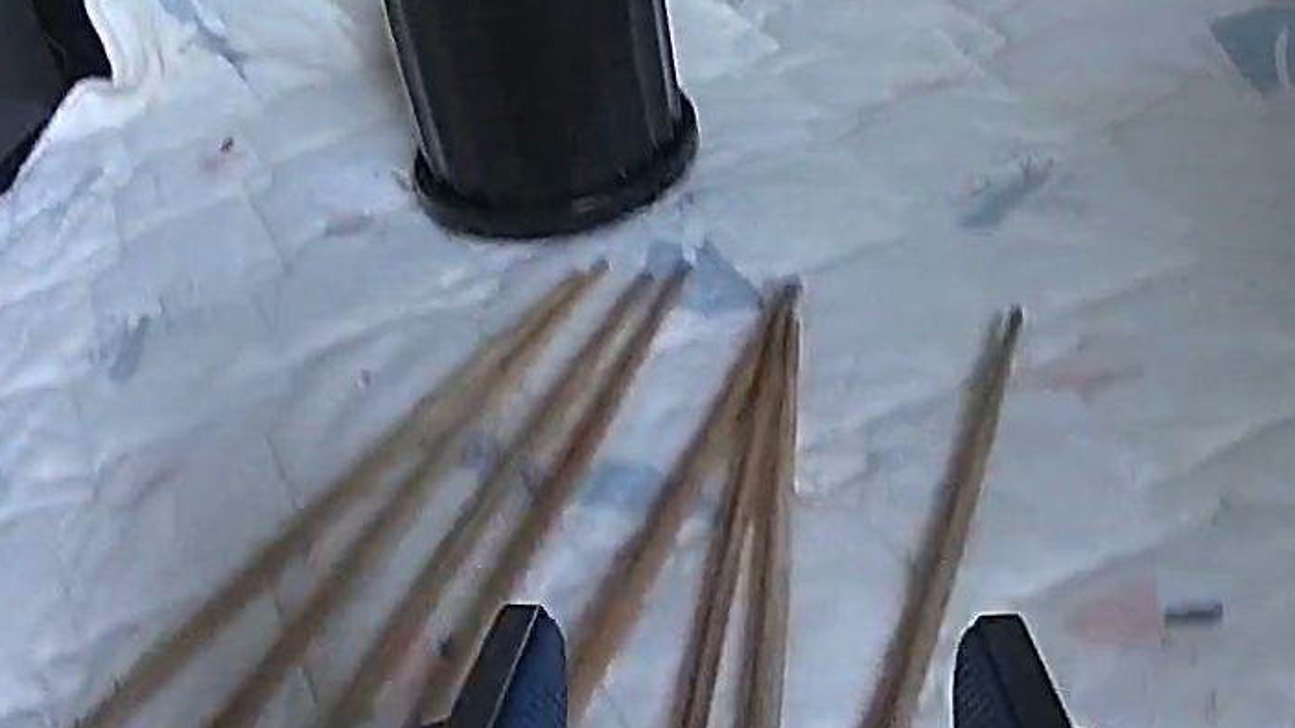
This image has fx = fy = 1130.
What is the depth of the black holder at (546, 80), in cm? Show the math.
Actual size: about 9.7 cm
Edges: (405, 85), (668, 28)
Apparent size = sqrt((668 - 405)^2 + (85 - 28)^2) = 269 px
Distance = focal length * actual size / apparent size = 1130 * 9.7 / 269 = 40.7 cm
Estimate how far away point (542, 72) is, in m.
0.370
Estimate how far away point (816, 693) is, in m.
0.250
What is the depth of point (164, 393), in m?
0.359
